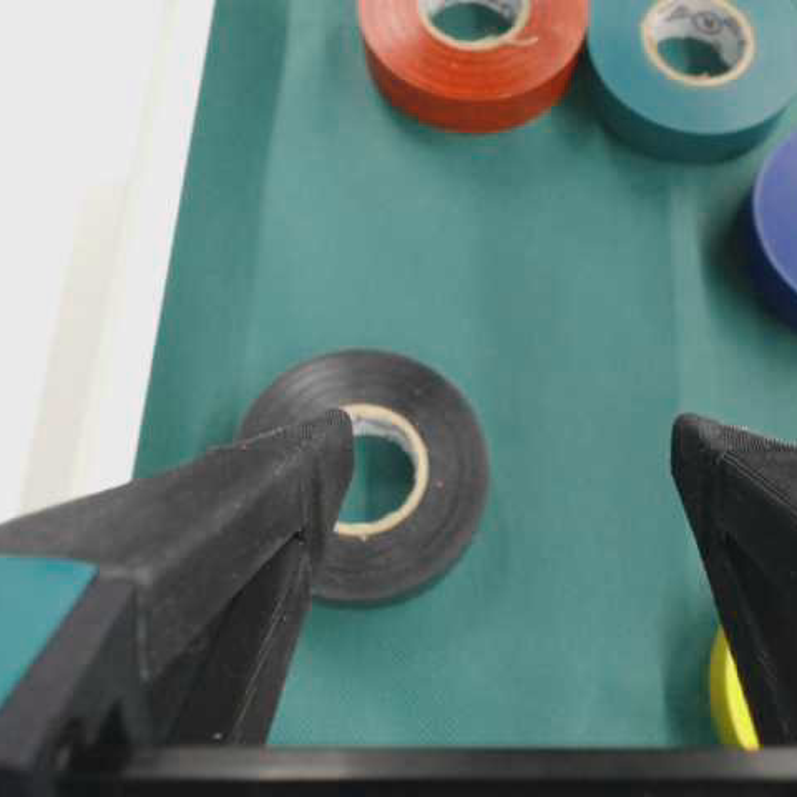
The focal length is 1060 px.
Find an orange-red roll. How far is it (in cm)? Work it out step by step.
Position in the image: (492, 83)
Endpoints: (371, 66), (573, 66)
Size in pixels = 573 - 371 = 202 px
Real size ≈ 6.4 cm
Depth = focal length * real size / size in pixels = 1060 * 6.4 / 202 = 33.6 cm
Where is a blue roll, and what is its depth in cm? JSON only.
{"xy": [673, 115], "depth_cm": 32.6}
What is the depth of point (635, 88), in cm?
32.9
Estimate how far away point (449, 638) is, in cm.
27.9
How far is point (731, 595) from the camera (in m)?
0.14
